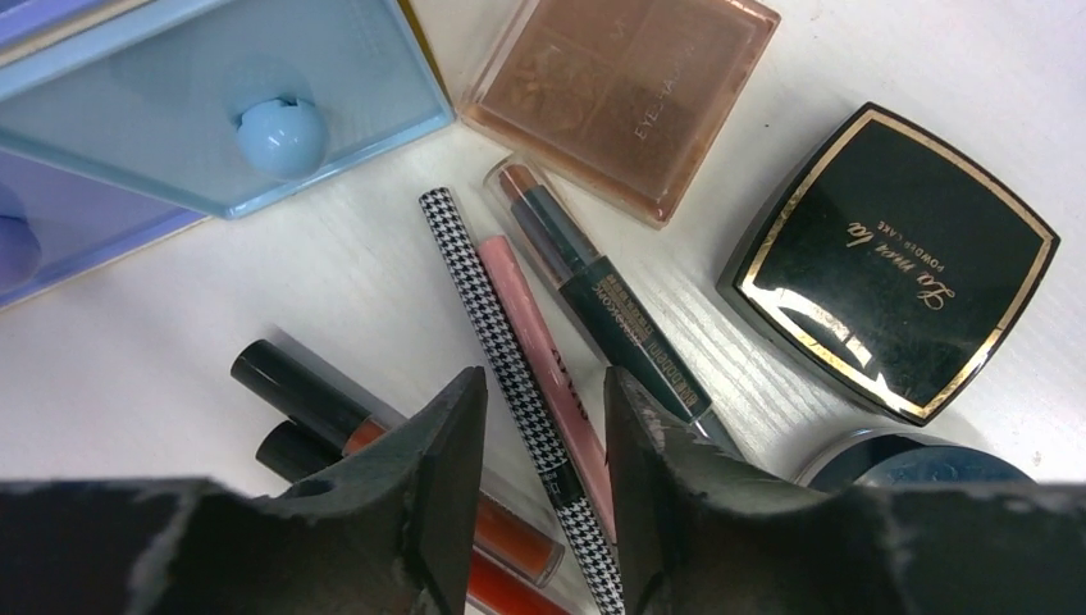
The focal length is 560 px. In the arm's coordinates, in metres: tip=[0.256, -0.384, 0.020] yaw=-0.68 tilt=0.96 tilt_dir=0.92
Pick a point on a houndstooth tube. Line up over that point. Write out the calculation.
Houndstooth tube: at (487, 308)
Spot straight below the gripper: (545, 377)
Error right in the picture ≈ -0.016 m
Error up in the picture ≈ 0.020 m
Picture right, in the arm's axes = (cos(yaw), sin(yaw)) = (cos(-0.68), sin(-0.68)) = (0.778, -0.629)
Picture up, in the arm's axes = (-sin(yaw), cos(yaw)) = (0.629, 0.778)
Move = error right * picture right + error up * picture up = -0.016 * (0.778, -0.629) + 0.020 * (0.629, 0.778) = (0.000, 0.026) m
Target = tip + move = (0.256, -0.384) + (0.000, 0.026) = (0.256, -0.358) m
Distance to move = sqrt(0.000^2 + 0.026^2) = 0.026 m
Lined up before moving (within 0.02 m)? 0.026 >= 0.02, so no
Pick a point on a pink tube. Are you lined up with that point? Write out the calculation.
Pink tube: at (532, 320)
Spot straight below the gripper: (545, 377)
Error right in the picture ≈ -0.003 m
Error up in the picture ≈ 0.017 m
Picture right, in the arm's axes = (cos(yaw), sin(yaw)) = (cos(-0.68), sin(-0.68)) = (0.778, -0.629)
Picture up, in the arm's axes = (-sin(yaw), cos(yaw)) = (0.629, 0.778)
Move = error right * picture right + error up * picture up = -0.003 * (0.778, -0.629) + 0.017 * (0.629, 0.778) = (0.008, 0.015) m
Target = tip + move = (0.256, -0.384) + (0.008, 0.015) = (0.264, -0.369) m
Distance to move = sqrt(0.008^2 + 0.015^2) = 0.017 m
Lined up (within 0.02 m)? 0.017 < 0.02, so yes
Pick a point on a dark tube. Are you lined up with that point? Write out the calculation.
Dark tube: at (602, 301)
Spot straight below the gripper: (545, 377)
Error right in the picture ≈ 0.016 m
Error up in the picture ≈ 0.021 m
Picture right, in the arm's axes = (cos(yaw), sin(yaw)) = (cos(-0.68), sin(-0.68)) = (0.778, -0.629)
Picture up, in the arm's axes = (-sin(yaw), cos(yaw)) = (0.629, 0.778)
Move = error right * picture right + error up * picture up = 0.016 * (0.778, -0.629) + 0.021 * (0.629, 0.778) = (0.026, 0.006) m
Target = tip + move = (0.256, -0.384) + (0.026, 0.006) = (0.282, -0.378) m
Distance to move = sqrt(0.026^2 + 0.006^2) = 0.027 m
Lined up (within 0.02 m)? 0.027 >= 0.02, so no
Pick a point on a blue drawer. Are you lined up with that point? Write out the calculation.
Blue drawer: at (218, 90)
Spot straight below the gripper: (545, 377)
Error right in the picture ≈ -0.061 m
Error up in the picture ≈ 0.060 m
Picture right, in the arm's axes = (cos(yaw), sin(yaw)) = (cos(-0.68), sin(-0.68)) = (0.778, -0.629)
Picture up, in the arm's axes = (-sin(yaw), cos(yaw)) = (0.629, 0.778)
Move = error right * picture right + error up * picture up = -0.061 * (0.778, -0.629) + 0.060 * (0.629, 0.778) = (-0.010, 0.085) m
Target = tip + move = (0.256, -0.384) + (-0.010, 0.085) = (0.246, -0.299) m
Distance to move = sqrt((-0.010)^2 + 0.085^2) = 0.086 m
Lined up (within 0.02 m)? 0.086 >= 0.02, so no
